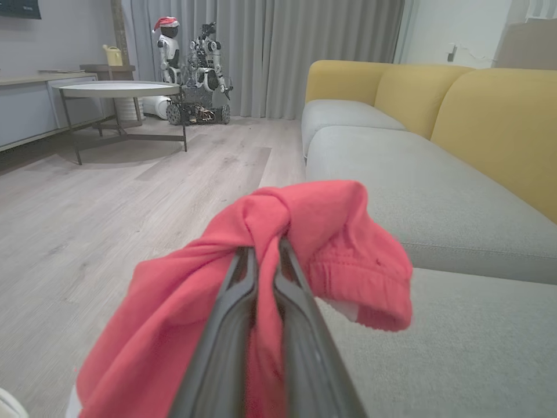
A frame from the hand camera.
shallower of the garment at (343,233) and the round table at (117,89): garment
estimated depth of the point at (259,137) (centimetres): 268
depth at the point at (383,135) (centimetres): 131
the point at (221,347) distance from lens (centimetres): 6
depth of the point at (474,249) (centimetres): 57
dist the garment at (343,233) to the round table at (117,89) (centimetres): 194
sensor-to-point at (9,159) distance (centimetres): 179
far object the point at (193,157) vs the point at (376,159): point at (193,157)
